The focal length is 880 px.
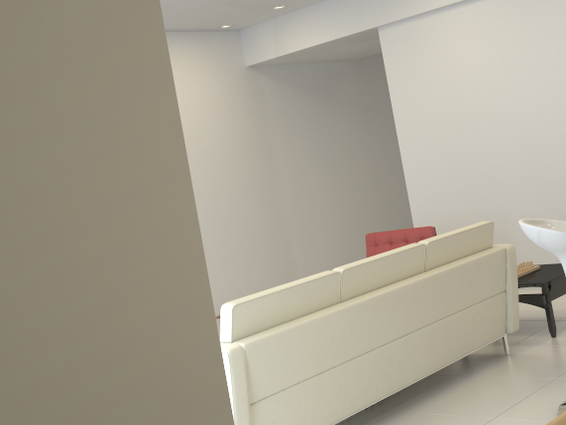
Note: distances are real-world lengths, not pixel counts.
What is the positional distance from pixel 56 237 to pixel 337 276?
300 cm

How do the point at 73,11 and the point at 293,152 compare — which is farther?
the point at 293,152

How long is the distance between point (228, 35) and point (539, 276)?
5.16 m

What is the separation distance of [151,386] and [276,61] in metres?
8.52

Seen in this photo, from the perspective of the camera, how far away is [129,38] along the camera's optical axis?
77.3 inches

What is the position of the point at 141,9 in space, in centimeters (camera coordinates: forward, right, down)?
(199, -32, -46)

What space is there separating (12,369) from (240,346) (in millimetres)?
2451

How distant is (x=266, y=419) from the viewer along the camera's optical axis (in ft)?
14.1

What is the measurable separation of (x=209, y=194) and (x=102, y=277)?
25.6 feet

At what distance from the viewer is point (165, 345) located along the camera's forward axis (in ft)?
6.44

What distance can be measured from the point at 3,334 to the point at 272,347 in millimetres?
2629

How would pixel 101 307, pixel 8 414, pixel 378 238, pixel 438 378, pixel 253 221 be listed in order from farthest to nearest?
pixel 253 221, pixel 378 238, pixel 438 378, pixel 101 307, pixel 8 414

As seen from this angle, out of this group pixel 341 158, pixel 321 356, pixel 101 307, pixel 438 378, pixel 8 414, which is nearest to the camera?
pixel 8 414

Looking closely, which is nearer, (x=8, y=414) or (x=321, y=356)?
(x=8, y=414)

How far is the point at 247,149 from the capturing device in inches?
397

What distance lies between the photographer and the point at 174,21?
900 cm

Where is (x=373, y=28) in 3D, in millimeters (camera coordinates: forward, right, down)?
(8851, 917, -1874)

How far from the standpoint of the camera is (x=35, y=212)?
1.78m

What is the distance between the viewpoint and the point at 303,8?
943 centimetres

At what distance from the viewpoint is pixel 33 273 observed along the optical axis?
176cm

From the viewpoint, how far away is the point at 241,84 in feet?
33.2

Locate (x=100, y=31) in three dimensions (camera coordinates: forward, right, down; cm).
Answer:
(191, -39, -39)

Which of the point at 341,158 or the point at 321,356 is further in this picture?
the point at 341,158
